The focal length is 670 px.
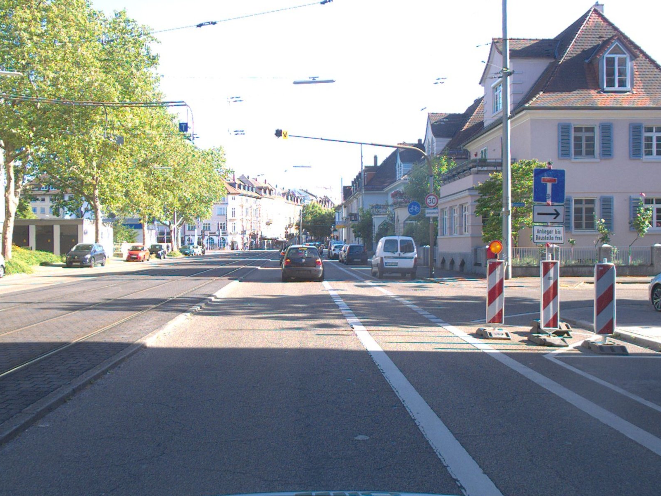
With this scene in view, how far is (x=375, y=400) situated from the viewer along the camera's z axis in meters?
6.63

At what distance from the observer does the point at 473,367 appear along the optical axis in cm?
859

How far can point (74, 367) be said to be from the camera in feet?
24.6

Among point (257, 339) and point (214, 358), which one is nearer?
point (214, 358)

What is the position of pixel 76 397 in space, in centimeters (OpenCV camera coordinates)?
(-249, 140, 648)

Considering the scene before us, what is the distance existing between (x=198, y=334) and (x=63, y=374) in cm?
398

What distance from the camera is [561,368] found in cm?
859

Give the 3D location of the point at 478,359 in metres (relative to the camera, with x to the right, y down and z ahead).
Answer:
(1.99, 1.44, 9.05)

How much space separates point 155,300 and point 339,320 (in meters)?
5.65

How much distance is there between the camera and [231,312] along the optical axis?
1466cm

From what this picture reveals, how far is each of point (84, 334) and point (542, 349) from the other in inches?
278

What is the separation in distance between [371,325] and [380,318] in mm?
1057

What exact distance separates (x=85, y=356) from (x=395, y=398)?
161 inches

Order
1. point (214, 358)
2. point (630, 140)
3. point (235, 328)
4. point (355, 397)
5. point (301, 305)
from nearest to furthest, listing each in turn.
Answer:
point (355, 397) → point (214, 358) → point (235, 328) → point (301, 305) → point (630, 140)

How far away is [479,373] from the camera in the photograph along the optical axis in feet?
26.8

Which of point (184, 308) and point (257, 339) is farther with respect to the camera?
point (184, 308)

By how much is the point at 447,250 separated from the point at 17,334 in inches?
1113

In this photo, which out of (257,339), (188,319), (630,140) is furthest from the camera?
(630,140)

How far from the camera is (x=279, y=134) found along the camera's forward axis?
2695 cm

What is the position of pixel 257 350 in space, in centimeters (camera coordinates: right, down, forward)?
(-104, 140, 955)

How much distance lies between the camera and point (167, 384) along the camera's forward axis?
721cm

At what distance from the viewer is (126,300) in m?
16.5

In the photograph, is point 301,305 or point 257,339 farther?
point 301,305
